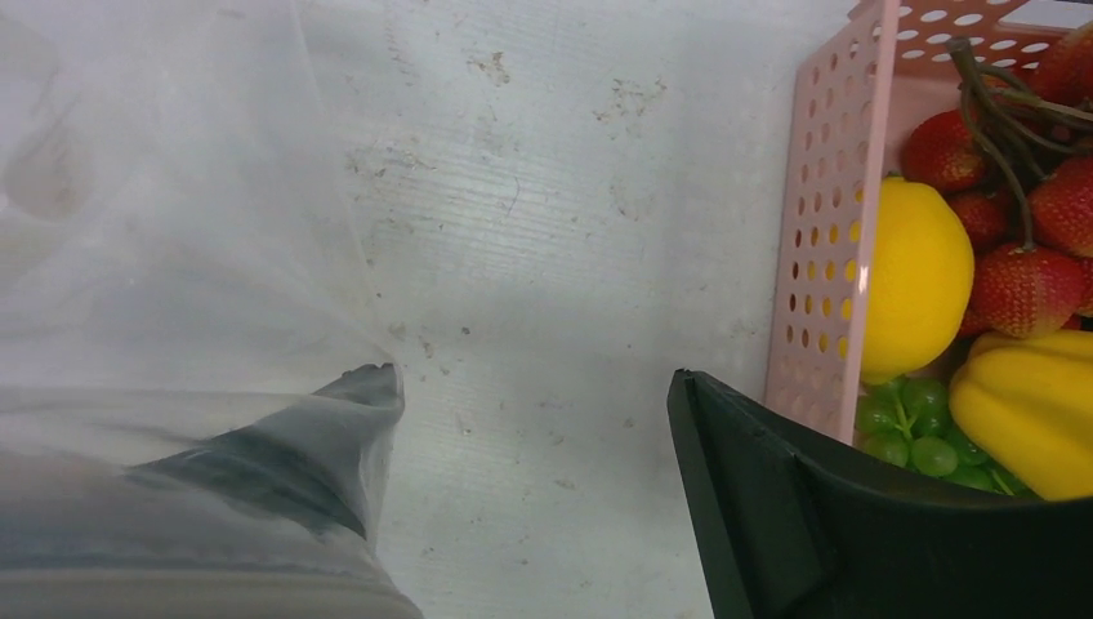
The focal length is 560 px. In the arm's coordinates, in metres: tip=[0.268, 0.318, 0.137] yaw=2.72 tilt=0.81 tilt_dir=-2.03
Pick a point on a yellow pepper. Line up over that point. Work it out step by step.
Yellow pepper: pixel (1022, 381)
Going straight down, the gripper lands at: (524, 328)
Error right in the image ≈ 0.200 m
Error up in the image ≈ -0.016 m
Image right, in the arm's axes = (cos(yaw), sin(yaw)) = (cos(2.72), sin(2.72)) = (-0.912, 0.409)
Image up, in the arm's axes = (-sin(yaw), cos(yaw)) = (-0.409, -0.912)
Move = error right × image right + error up × image up = 0.200 × (-0.912, 0.409) + (-0.016) × (-0.409, -0.912) = (-0.176, 0.096) m
Target = tip + move = (0.268, 0.318) + (-0.176, 0.096) = (0.092, 0.414) m
Length of the move = √((-0.176)² + 0.096²) = 0.200 m
Lined up before the move (within 0.02 m)? 0.200 ≥ 0.02, so no
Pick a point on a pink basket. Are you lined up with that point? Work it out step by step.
Pink basket: pixel (878, 80)
Going straight down, the gripper lands at: (524, 328)
Error right in the image ≈ 0.125 m
Error up in the image ≈ 0.095 m
Image right, in the arm's axes = (cos(yaw), sin(yaw)) = (cos(2.72), sin(2.72)) = (-0.912, 0.409)
Image up, in the arm's axes = (-sin(yaw), cos(yaw)) = (-0.409, -0.912)
Move = error right × image right + error up × image up = 0.125 × (-0.912, 0.409) + 0.095 × (-0.409, -0.912) = (-0.153, -0.036) m
Target = tip + move = (0.268, 0.318) + (-0.153, -0.036) = (0.115, 0.282) m
Length of the move = √((-0.153)² + (-0.036)²) = 0.157 m
Lined up (within 0.02 m)? 0.157 ≥ 0.02, so no
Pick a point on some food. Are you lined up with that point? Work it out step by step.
Food: pixel (1030, 280)
Going straight down, the gripper lands at: (524, 328)
Error right in the image ≈ 0.196 m
Error up in the image ≈ 0.024 m
Image right, in the arm's axes = (cos(yaw), sin(yaw)) = (cos(2.72), sin(2.72)) = (-0.912, 0.409)
Image up, in the arm's axes = (-sin(yaw), cos(yaw)) = (-0.409, -0.912)
Move = error right × image right + error up × image up = 0.196 × (-0.912, 0.409) + 0.024 × (-0.409, -0.912) = (-0.189, 0.058) m
Target = tip + move = (0.268, 0.318) + (-0.189, 0.058) = (0.079, 0.376) m
Length of the move = √((-0.189)² + 0.058²) = 0.198 m
Lined up (within 0.02 m)? 0.198 ≥ 0.02, so no
